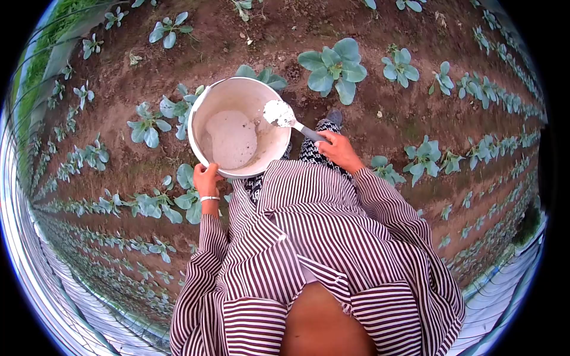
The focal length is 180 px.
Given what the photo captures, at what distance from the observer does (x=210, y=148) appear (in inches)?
31.17

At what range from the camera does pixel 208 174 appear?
0.447 meters

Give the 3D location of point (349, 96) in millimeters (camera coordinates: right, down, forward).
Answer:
(414, -407, 897)

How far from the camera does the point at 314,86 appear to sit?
2.870ft

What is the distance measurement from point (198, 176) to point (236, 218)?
0.154 m

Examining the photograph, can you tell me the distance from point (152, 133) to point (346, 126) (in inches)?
52.83

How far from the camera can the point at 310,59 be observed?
2.757 feet

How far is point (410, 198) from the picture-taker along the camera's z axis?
1.271 metres

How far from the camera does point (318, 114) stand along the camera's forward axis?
1.123 m

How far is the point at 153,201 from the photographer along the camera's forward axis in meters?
1.215

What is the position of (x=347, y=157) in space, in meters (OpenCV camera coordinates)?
(0.171, -0.028, 0.401)

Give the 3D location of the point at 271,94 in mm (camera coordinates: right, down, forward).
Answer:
(-12, -243, 552)

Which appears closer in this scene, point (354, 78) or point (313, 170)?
point (313, 170)

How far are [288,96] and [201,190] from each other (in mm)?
849

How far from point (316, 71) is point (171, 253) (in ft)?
7.327

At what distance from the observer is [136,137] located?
1.025 meters

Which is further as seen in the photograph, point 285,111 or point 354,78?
point 354,78

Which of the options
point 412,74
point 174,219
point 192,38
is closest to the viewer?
point 412,74

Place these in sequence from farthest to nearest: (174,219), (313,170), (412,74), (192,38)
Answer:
(174,219) > (192,38) > (412,74) > (313,170)

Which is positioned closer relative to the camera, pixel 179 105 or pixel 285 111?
pixel 285 111

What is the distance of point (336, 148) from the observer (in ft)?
1.381

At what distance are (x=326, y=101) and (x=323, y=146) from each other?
2.435 feet

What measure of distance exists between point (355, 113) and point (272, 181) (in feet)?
3.181
